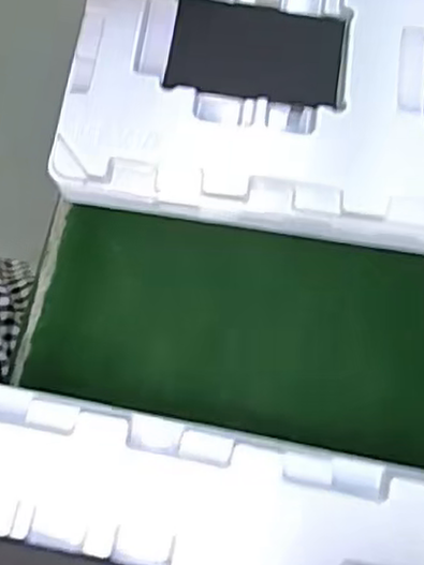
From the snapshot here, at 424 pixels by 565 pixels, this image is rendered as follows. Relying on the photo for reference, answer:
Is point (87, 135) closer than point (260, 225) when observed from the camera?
Yes

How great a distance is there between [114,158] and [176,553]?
0.157 meters

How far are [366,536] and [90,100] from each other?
0.210 meters

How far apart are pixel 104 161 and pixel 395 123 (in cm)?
13.2

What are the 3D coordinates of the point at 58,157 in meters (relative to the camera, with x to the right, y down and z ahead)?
(-0.068, -0.056, 0.324)

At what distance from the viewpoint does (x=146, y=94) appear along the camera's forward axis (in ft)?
1.077

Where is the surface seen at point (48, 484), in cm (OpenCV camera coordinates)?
(-6.2, 7.4, 30.2)

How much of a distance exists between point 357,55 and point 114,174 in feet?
0.415

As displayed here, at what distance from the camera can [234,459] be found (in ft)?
1.000

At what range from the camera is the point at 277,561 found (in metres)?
0.299

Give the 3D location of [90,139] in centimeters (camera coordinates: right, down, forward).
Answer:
(-5.3, -6.3, 32.1)

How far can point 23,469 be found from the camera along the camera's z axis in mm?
303

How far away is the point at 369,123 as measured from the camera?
12.92 inches

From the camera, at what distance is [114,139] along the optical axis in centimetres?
32.1

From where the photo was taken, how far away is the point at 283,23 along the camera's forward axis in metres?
0.343

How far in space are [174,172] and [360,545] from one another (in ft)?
0.538

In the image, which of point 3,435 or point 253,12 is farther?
point 253,12

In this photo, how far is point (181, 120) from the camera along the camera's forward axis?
326mm

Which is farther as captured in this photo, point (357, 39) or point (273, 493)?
point (357, 39)

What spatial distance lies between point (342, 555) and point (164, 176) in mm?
165

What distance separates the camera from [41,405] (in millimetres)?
308
